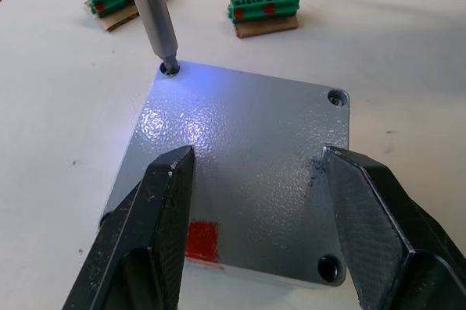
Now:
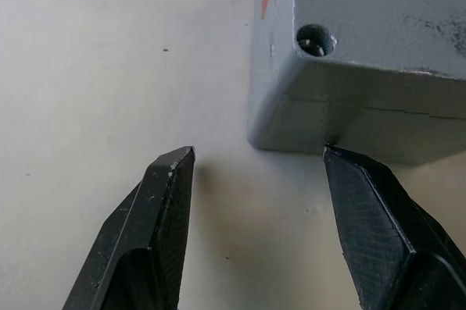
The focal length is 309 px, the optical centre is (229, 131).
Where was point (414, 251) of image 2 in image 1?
on the gripper
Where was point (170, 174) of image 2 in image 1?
on the gripper
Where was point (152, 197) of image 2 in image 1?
on the gripper
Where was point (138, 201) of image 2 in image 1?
on the gripper
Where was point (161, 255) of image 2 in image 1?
on the gripper
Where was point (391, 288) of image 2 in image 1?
on the gripper
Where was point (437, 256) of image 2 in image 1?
on the gripper
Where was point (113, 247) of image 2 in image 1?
on the gripper
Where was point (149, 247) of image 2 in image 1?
on the gripper
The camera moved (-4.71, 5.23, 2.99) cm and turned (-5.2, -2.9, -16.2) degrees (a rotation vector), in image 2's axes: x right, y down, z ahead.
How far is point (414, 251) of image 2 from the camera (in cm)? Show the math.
In image 1: it moves with the camera, so can't triangulate
Depth ≈ 5.5 cm
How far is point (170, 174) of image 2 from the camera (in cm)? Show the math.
In image 1: it moves with the camera, so can't triangulate
Depth ≈ 7.3 cm
